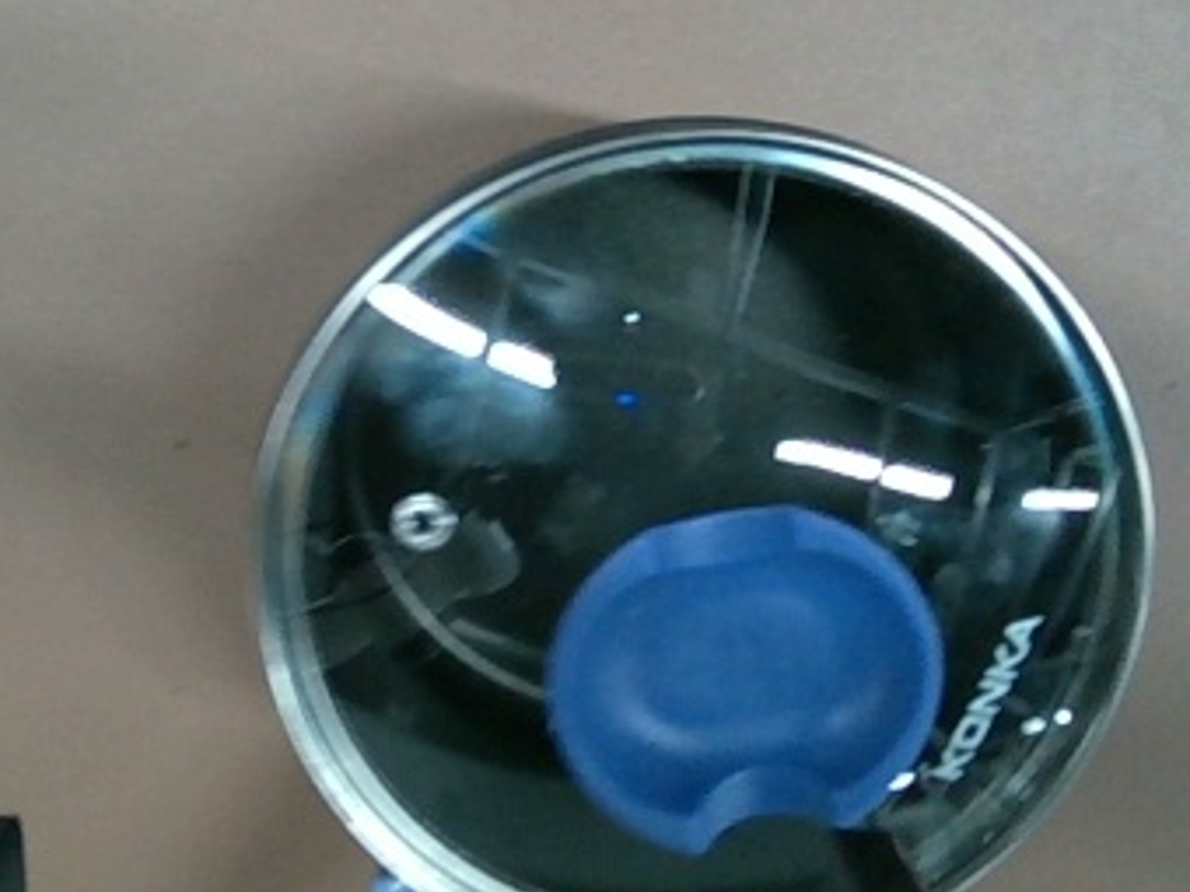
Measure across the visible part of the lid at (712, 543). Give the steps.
True size ≈ 17.2 cm
Edge pixels: (264, 543), (1149, 543)
Size in the image = 1149 - 264 = 885 px
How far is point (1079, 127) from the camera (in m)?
0.325
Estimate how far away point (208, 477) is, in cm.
34.6
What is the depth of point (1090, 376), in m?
0.258
